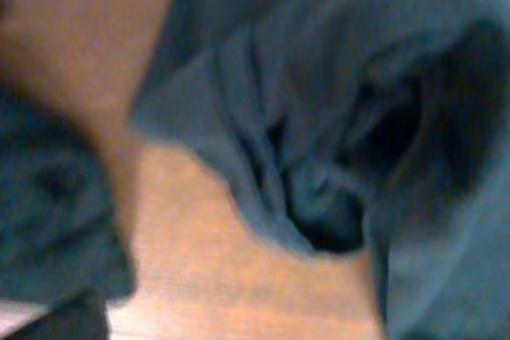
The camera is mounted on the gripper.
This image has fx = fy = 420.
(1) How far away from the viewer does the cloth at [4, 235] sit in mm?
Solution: approx. 190 millimeters
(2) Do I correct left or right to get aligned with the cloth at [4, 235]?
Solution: left
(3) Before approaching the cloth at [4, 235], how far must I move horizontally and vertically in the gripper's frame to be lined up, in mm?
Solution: 139 millimeters left, then 42 millimeters down
